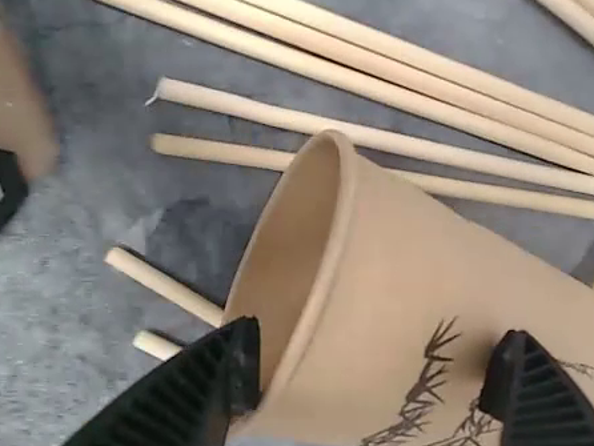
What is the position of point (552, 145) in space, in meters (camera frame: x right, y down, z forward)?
(0.073, -0.022, 0.171)

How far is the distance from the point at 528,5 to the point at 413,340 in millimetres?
106

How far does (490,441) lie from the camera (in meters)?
0.141

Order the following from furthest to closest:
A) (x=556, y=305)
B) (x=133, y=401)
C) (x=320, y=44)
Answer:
(x=320, y=44) → (x=556, y=305) → (x=133, y=401)

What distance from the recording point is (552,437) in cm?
9.1

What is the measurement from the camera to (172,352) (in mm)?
177

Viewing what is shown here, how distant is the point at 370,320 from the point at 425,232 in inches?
0.93

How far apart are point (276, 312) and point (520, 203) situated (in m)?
0.077

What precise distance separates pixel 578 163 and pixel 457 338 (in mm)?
78

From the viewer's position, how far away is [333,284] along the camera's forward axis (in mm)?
109

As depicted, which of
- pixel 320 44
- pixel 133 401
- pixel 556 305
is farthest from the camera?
pixel 320 44

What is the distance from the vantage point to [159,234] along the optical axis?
6.84 inches

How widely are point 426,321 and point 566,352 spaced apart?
1.57 inches

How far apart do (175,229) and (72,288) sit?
0.112 ft

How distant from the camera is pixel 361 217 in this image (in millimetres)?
114

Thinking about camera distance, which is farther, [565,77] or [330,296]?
[565,77]

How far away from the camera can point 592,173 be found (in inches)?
6.85

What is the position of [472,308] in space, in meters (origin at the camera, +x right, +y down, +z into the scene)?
(0.037, 0.018, 0.127)

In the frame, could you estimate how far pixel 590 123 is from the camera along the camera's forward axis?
17.1 centimetres

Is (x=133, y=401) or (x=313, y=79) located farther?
(x=313, y=79)

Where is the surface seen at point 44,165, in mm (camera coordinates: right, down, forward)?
(-70, -16, 170)

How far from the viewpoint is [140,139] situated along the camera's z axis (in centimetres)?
17.0
